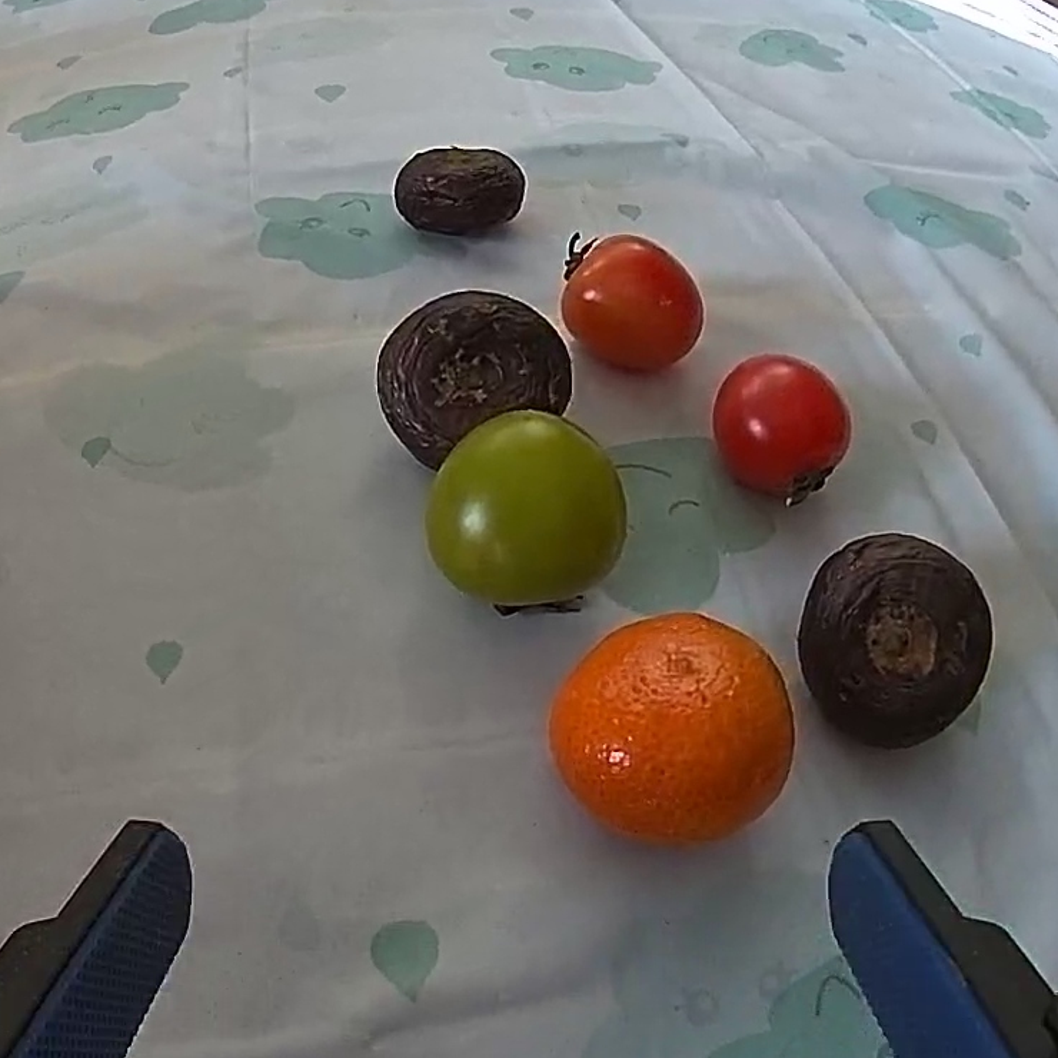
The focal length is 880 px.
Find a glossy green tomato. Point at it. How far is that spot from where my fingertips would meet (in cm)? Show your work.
Where the fingertips would meet: at (508, 819), depth ~ 13.1 cm
Glossy green tomato: at (528, 505), depth ~ 15.1 cm
Forward = object depth - fingertip depth = 15.1 - 13.1 = 2.0 cm
Right of the fingertips ~ 0.3 cm
Down from the fingertips ~ -4.9 cm
Total distance = sqrt(forward**2 + right**2 + down**2) = sqrt(2.0**2 + 0.3**2 + (-4.9)**2) = 5.3 cm
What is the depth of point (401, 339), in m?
0.18
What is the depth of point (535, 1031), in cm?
13.4
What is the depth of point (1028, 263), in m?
0.27
